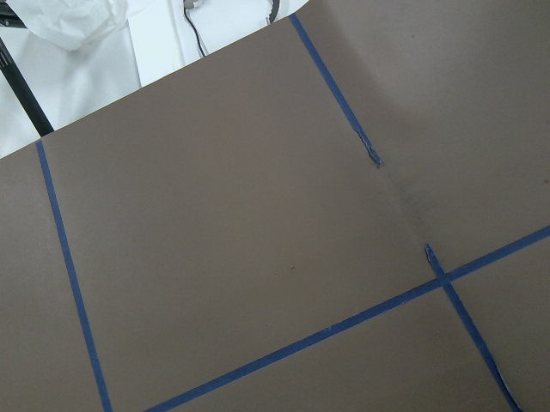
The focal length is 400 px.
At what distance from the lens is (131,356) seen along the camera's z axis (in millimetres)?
469

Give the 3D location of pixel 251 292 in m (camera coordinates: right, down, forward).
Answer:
(-0.028, 0.097, 0.464)

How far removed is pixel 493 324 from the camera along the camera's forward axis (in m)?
0.411

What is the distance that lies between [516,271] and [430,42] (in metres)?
0.297

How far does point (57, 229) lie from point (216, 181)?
22.6cm

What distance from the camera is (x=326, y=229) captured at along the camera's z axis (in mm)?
467

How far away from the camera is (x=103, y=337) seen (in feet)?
1.577

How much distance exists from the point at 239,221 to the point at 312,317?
14.2 centimetres

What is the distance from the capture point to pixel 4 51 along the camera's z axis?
61.2 centimetres

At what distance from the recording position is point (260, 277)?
46.6 centimetres

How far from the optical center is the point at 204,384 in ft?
1.463

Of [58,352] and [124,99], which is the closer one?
[58,352]

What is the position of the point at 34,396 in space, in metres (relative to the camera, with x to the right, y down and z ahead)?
(-0.288, 0.226, 0.476)

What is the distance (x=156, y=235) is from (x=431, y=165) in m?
0.344

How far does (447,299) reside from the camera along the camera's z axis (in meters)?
0.425

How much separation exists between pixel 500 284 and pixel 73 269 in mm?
504

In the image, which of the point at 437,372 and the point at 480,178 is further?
the point at 480,178

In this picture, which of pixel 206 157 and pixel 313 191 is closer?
pixel 313 191

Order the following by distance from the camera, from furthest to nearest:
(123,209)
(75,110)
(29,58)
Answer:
(29,58), (75,110), (123,209)

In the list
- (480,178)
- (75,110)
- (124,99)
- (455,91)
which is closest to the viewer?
(480,178)

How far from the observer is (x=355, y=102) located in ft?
1.653

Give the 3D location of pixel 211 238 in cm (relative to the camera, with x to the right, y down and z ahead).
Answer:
(-7.8, 3.7, 49.0)

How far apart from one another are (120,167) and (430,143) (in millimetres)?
398
